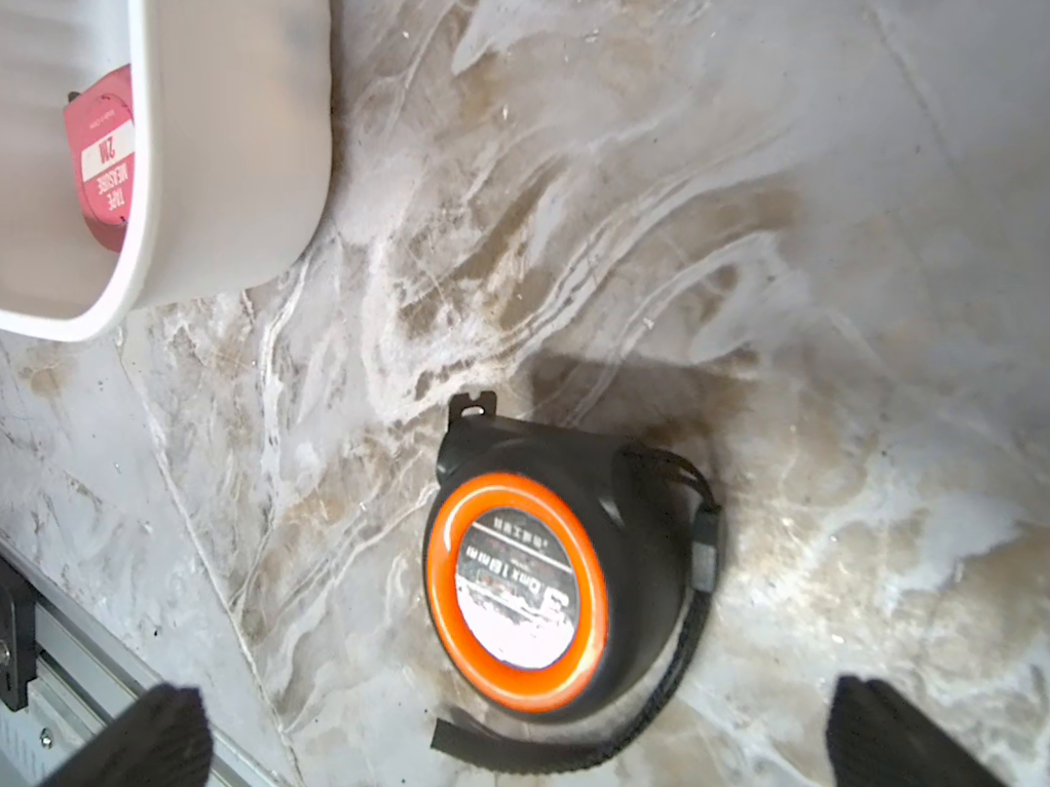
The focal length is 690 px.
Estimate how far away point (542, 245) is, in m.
0.172
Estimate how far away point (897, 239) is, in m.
0.128
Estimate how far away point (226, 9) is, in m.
0.165
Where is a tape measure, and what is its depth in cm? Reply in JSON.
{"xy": [567, 560], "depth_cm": 13.4}
